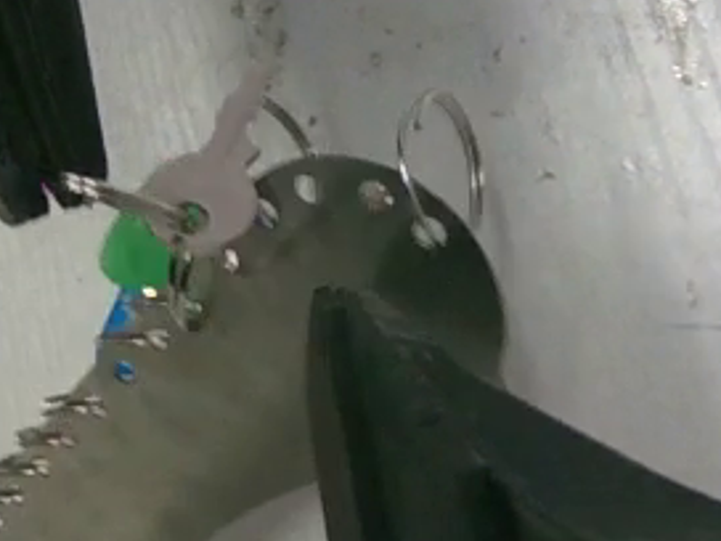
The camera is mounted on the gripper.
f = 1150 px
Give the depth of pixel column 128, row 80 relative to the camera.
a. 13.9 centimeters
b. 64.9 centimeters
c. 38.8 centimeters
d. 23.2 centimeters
d
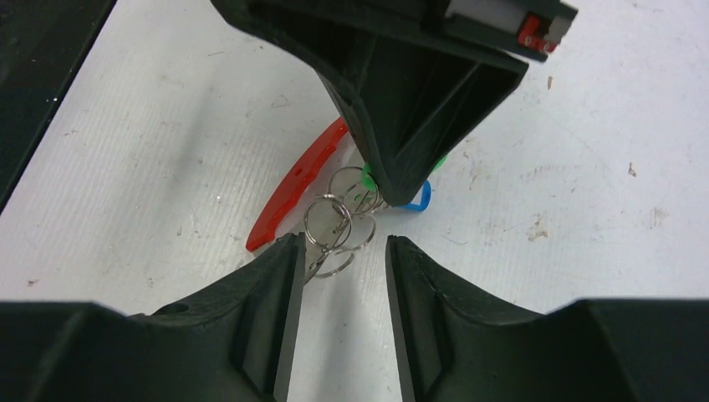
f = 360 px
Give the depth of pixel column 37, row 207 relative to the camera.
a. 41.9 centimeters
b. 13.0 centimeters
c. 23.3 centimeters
c
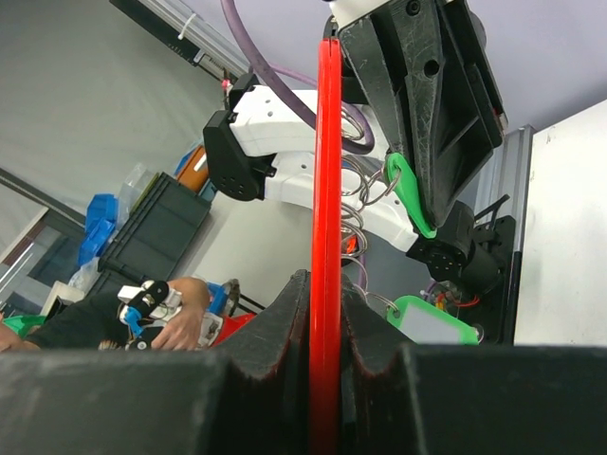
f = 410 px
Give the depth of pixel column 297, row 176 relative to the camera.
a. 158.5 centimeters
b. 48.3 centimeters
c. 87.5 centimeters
b
